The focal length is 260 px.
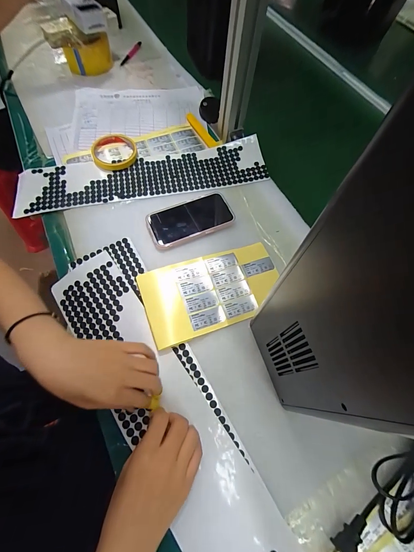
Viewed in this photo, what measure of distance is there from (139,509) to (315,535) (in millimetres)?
203

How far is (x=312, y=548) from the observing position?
285 mm

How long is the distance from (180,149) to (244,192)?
0.172 metres

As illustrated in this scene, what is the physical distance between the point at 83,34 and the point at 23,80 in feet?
0.633

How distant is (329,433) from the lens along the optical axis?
33.9cm

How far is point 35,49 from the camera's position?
64.2 centimetres

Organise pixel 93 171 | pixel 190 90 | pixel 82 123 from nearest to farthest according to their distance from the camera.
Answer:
pixel 93 171, pixel 82 123, pixel 190 90

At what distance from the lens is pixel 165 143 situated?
0.551 m

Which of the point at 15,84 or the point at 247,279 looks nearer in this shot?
the point at 247,279

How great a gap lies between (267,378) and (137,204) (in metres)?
0.368

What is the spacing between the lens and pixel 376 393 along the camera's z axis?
345mm

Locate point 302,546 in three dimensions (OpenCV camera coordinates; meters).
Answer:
(0.105, 0.299, 0.286)

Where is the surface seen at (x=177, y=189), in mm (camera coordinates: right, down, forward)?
(-58, -167, 499)

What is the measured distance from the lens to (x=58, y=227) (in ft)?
1.505

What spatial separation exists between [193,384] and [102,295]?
192 millimetres

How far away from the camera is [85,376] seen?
0.917ft

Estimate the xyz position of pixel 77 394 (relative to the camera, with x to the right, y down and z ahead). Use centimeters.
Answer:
(-13.9, 12.7, 27.5)

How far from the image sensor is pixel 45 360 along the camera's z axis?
280mm

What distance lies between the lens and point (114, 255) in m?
0.433

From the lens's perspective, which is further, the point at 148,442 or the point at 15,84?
the point at 15,84

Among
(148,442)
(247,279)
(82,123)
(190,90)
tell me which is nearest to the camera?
(148,442)

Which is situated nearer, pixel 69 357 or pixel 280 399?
pixel 69 357

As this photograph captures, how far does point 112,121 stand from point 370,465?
751 millimetres
